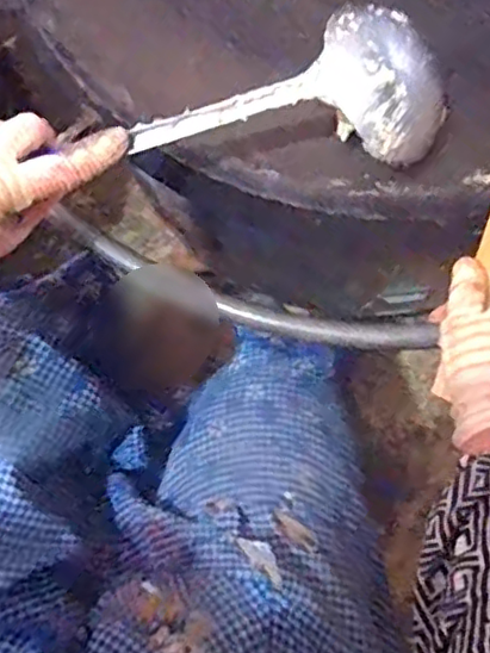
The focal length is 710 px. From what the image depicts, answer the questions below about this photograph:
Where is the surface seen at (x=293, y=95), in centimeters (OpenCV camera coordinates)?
(3.1, -14.3, 42.8)

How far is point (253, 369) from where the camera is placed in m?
0.598

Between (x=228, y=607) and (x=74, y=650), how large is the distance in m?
0.098

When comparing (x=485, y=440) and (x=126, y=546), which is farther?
(x=126, y=546)

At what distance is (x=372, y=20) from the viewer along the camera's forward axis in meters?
0.429

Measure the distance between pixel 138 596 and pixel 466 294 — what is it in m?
0.298

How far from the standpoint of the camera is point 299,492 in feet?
1.715

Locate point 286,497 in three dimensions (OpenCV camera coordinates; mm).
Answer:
(31, 120, 518)

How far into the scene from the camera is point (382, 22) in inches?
16.99

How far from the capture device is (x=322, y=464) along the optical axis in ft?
1.790

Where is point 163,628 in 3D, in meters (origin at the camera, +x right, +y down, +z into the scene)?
(-0.050, 0.192, 0.478)

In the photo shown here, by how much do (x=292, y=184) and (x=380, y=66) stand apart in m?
0.116

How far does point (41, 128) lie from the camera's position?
0.433 metres

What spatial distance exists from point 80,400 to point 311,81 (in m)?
0.305

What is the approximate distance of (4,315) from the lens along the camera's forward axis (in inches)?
22.26

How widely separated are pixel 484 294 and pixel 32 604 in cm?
35.7

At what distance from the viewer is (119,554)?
52.2 cm

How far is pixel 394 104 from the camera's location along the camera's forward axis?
0.423m

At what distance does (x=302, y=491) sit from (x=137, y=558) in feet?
0.403
